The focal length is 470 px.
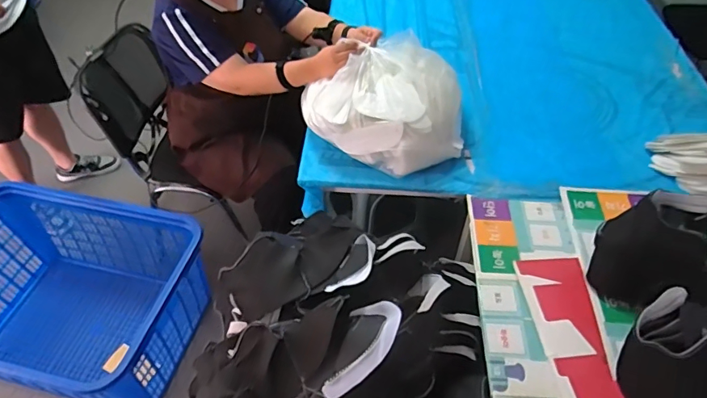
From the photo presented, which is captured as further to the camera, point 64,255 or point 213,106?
point 64,255

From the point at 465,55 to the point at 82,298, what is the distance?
5.363 feet

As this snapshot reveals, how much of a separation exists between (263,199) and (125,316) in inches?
27.70

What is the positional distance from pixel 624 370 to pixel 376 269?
0.468 m

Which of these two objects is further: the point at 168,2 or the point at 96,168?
the point at 96,168

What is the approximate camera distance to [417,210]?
73.20 inches

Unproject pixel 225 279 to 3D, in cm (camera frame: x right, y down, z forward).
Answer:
(-23.1, 14.6, 84.9)

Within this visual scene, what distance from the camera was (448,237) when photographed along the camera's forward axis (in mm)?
1794

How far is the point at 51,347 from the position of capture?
1.684 m

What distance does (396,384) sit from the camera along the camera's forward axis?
2.591 feet

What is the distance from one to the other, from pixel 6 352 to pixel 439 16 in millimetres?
1943

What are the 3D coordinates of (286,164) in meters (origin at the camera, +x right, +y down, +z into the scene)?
(-0.218, -0.113, 1.535)

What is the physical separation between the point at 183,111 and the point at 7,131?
2.571ft

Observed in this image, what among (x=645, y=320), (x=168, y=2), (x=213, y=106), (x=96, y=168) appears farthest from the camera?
(x=96, y=168)

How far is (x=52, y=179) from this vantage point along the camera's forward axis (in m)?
2.145

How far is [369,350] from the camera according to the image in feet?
2.333

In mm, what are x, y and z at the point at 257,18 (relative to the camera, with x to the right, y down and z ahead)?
(-296, -557, 1451)

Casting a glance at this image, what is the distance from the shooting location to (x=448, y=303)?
3.191 ft

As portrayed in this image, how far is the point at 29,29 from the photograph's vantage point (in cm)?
160.8

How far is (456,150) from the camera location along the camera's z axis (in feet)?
3.883

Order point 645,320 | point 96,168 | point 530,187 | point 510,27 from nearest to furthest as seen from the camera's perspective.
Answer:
1. point 645,320
2. point 530,187
3. point 510,27
4. point 96,168

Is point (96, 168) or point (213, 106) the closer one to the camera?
point (213, 106)

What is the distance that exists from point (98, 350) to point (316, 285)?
4.083ft
